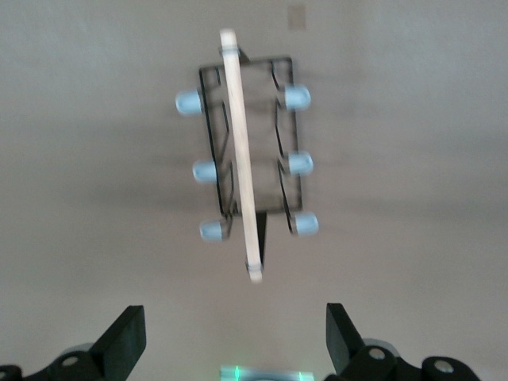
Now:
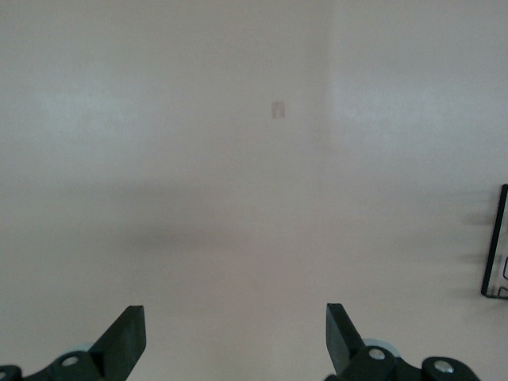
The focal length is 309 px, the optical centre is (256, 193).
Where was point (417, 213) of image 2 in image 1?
[468, 162]
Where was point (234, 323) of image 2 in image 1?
[236, 285]
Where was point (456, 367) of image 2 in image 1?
on the gripper
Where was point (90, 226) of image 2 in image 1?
[59, 173]
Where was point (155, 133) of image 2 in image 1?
[130, 51]
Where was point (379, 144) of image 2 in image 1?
[431, 67]
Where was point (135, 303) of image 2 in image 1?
[122, 262]
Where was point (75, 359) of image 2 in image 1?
on the gripper
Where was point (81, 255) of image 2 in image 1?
[53, 208]
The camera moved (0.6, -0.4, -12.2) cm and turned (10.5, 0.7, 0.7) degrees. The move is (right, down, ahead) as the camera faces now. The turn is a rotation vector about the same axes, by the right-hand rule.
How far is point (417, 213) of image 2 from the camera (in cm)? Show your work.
Same point in image 1: (468, 162)
Lens distortion: small
Without the rotation = (468, 162) rotated by (-10.5, -0.7, -0.7) degrees = (462, 216)
Shift in x = 462 - 417 = 45 px
Pixels from centre = 462 - 256 = 206 px
Depth = (focal length * move right - pixels from centre * move ahead) / shift = (309 * 0.6 - 206 * (-12.2)) / 45 = (185.4 - (-2513.2)) / 45 = 2698.6 / 45 = 60.0 cm
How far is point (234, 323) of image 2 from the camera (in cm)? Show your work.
Same point in image 1: (236, 285)
Lens distortion: small
Without the rotation = (236, 285) rotated by (-10.5, -0.7, -0.7) degrees = (232, 351)
Shift in y = 351 - 323 = 28 px
Pixels from centre = 351 - 193 = 158 px
Depth = (focal length * move down - pixels from centre * move ahead) / shift = (309 * (-0.4) - 158 * (-12.2)) / 28 = (-123.6 - (-1927.6)) / 28 = 1804 / 28 = 64.4 cm
